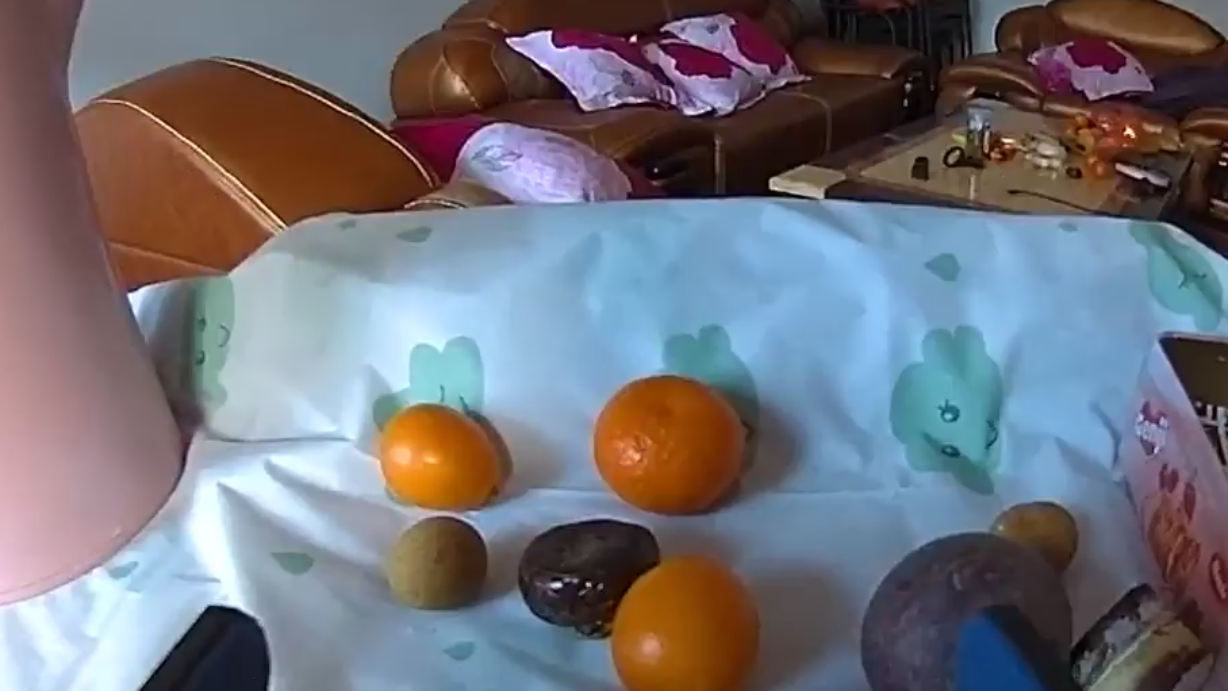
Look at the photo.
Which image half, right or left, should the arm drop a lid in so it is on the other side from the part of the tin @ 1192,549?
Left.

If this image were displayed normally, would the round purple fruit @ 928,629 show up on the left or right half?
Right.

